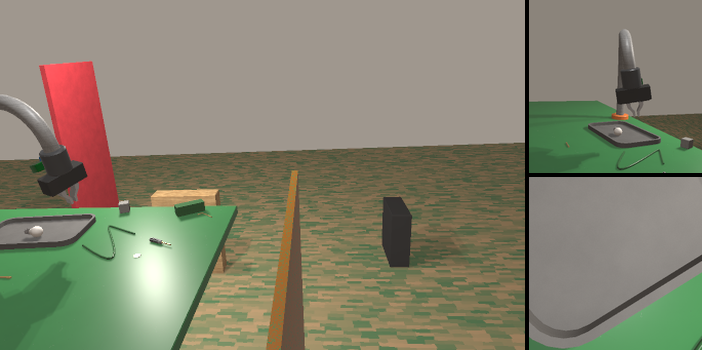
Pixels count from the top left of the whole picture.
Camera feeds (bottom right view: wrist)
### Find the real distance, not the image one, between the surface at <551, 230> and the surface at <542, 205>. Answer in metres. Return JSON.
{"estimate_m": 0.018}

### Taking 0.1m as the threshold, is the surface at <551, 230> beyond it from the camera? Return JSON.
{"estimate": true}

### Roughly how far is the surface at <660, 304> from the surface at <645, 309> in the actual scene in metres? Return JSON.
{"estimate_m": 0.013}

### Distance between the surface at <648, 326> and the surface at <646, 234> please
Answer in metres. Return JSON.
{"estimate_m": 0.078}

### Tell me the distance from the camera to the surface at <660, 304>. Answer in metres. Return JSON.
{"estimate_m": 0.216}

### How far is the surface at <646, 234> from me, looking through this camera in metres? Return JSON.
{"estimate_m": 0.203}

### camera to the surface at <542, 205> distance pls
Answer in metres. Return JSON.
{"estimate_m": 0.197}

